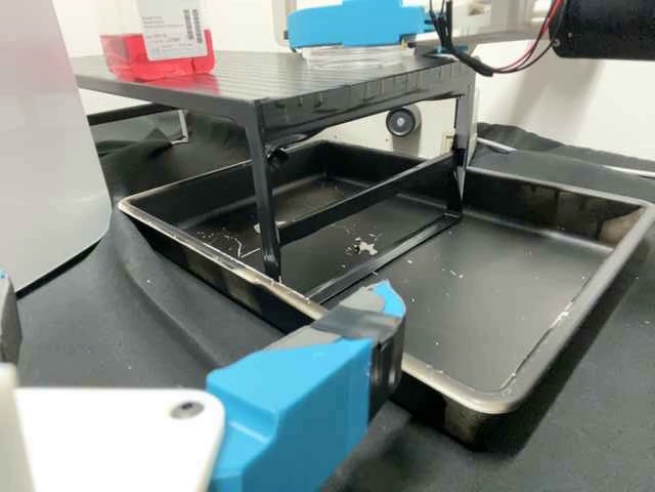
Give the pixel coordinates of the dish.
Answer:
(343, 53)

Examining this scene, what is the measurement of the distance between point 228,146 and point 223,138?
0.100 ft

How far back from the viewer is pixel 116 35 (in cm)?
37.0

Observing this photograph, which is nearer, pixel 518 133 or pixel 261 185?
pixel 261 185

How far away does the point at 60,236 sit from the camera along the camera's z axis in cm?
40.1

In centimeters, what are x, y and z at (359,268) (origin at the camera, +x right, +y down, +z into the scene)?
(2.9, 1.7, 38.2)

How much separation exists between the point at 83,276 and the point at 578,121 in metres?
0.645

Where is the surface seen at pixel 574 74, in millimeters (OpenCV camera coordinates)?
(338, -235, 629)

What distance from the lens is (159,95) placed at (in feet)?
1.104

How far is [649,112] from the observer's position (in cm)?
59.1

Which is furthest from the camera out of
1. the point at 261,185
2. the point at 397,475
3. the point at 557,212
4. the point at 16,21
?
the point at 557,212

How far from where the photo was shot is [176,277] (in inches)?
15.30

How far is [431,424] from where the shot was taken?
24.1 cm

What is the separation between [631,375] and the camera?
0.894 ft

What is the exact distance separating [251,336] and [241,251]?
0.130 m

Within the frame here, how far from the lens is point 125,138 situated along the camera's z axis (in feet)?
2.640

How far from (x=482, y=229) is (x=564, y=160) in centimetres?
23.5

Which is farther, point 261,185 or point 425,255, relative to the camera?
point 425,255
